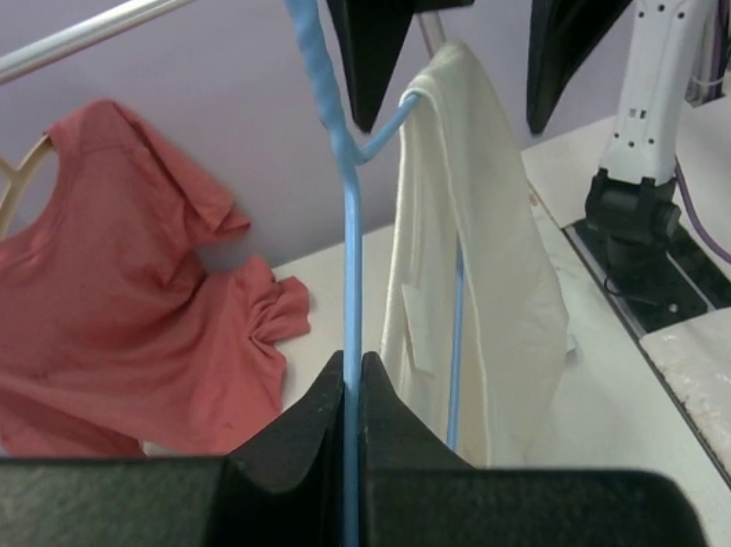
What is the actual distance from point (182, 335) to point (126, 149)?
10.51 inches

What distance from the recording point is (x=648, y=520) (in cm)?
3.1

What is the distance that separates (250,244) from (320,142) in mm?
216

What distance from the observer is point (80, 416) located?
539 mm

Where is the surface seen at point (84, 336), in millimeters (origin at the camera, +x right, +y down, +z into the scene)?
(-318, 72, 611)

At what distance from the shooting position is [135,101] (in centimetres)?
73.3

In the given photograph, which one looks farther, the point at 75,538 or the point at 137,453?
the point at 137,453

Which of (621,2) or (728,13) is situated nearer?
(621,2)

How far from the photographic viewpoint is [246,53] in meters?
0.715

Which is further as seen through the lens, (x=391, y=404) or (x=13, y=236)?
(x=13, y=236)

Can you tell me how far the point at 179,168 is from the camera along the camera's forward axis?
30.88 inches

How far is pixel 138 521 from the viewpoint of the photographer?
3.1cm

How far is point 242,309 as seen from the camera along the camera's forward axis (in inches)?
31.45

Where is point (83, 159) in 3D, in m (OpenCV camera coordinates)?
(-0.330, -0.134, 0.642)

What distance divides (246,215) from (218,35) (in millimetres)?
271

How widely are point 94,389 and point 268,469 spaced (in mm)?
598

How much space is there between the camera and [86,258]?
0.622m

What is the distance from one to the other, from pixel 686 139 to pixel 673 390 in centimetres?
42.3

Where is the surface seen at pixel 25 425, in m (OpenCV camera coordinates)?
(-0.315, 0.141, 0.496)

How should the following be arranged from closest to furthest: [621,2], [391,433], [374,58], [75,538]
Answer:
[75,538], [391,433], [621,2], [374,58]

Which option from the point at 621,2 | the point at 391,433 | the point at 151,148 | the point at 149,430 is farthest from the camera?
the point at 151,148

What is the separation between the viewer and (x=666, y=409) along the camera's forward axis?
52.9 cm

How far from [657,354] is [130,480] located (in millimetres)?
633
